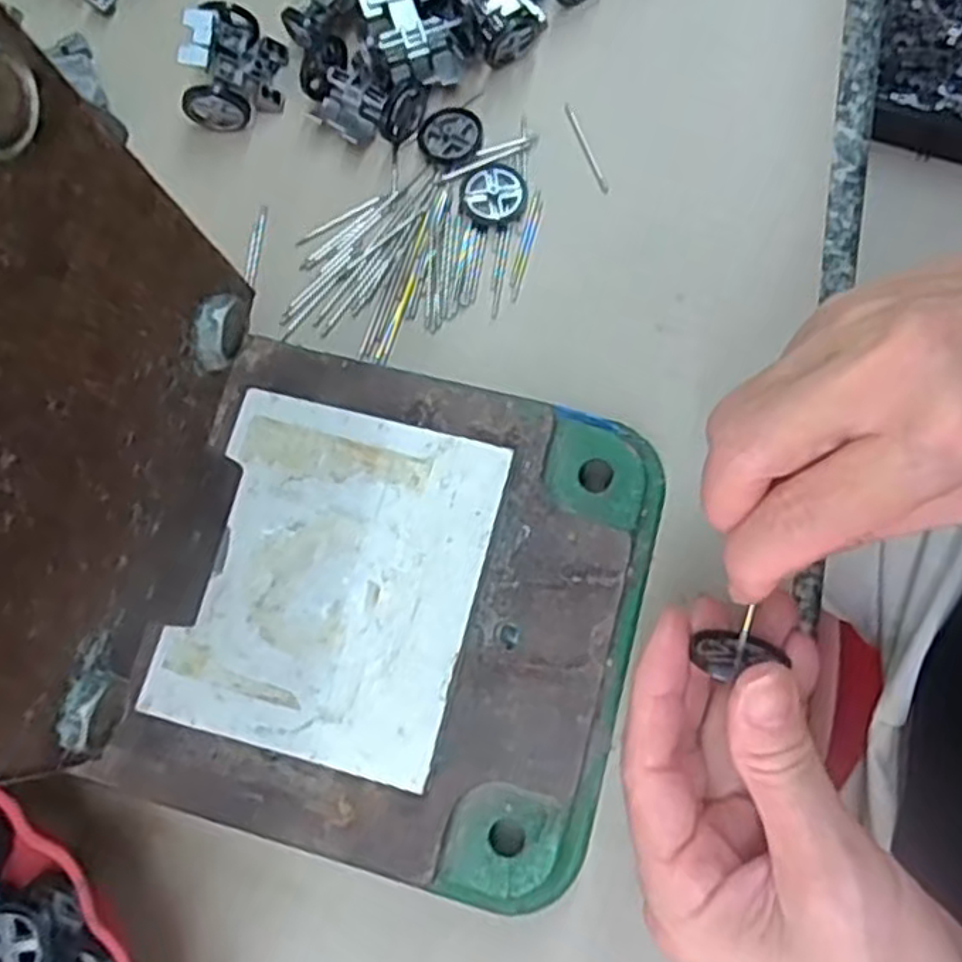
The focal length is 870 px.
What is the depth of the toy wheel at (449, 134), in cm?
37.2
